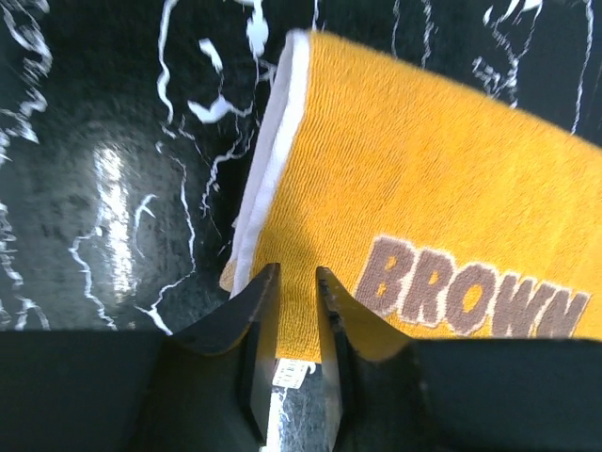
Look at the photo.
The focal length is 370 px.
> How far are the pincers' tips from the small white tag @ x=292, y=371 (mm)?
67 mm
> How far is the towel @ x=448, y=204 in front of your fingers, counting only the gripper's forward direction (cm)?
3.1 cm
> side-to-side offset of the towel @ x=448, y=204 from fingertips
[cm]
6.6 cm to the right
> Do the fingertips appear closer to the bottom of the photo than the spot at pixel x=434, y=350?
no
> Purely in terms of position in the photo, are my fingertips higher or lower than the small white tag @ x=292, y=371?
higher
